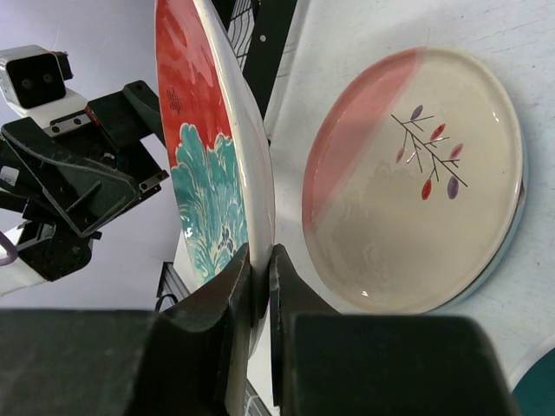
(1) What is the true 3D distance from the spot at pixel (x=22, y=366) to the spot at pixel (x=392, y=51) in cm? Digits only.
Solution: 35.8
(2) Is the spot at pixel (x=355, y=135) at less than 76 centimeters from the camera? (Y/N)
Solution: Y
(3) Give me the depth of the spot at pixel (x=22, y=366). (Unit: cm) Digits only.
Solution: 3.0
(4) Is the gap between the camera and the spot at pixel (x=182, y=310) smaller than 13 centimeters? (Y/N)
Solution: Y
